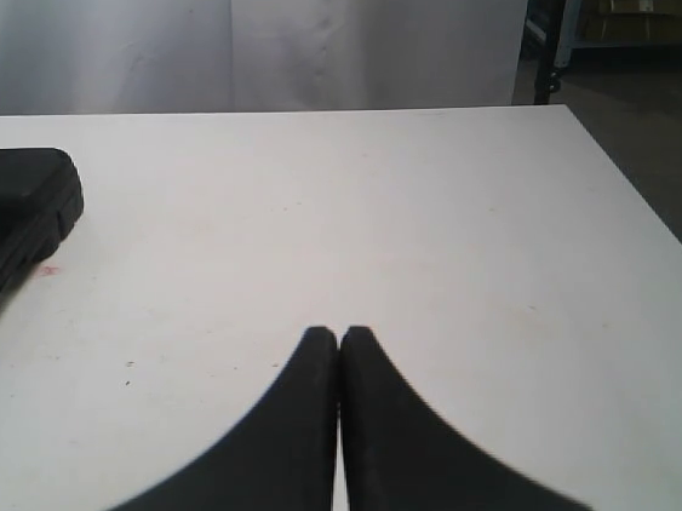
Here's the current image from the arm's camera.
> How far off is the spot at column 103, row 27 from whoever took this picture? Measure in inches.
About 29.7 inches.
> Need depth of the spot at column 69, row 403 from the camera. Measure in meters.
Depth: 0.339 meters.
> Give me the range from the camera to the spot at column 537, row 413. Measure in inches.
About 13.2 inches.
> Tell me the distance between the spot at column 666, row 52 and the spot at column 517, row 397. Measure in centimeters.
It's about 282.2 centimeters.
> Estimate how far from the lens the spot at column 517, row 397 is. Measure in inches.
About 13.5 inches from the camera.
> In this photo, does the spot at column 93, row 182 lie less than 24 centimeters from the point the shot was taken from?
no
